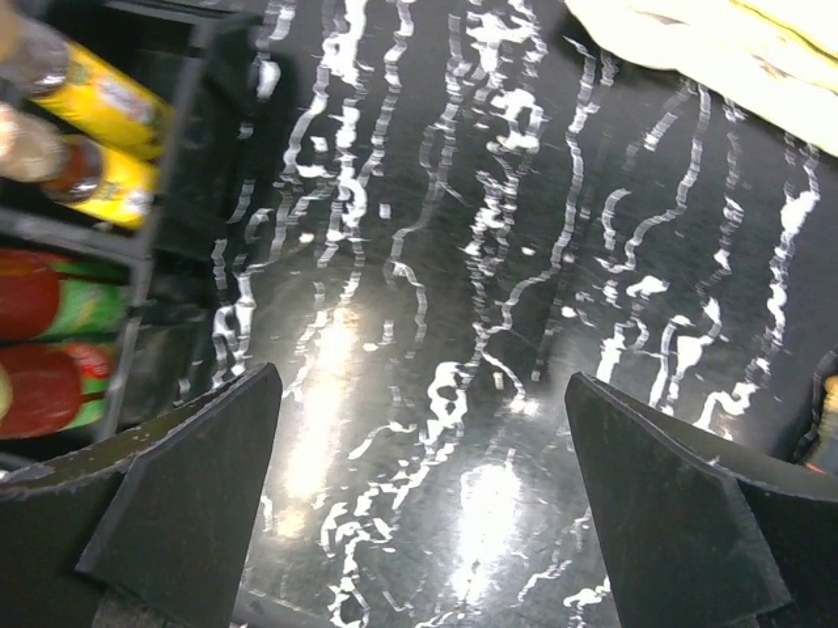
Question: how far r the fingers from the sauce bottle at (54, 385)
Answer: Around 23.9cm.

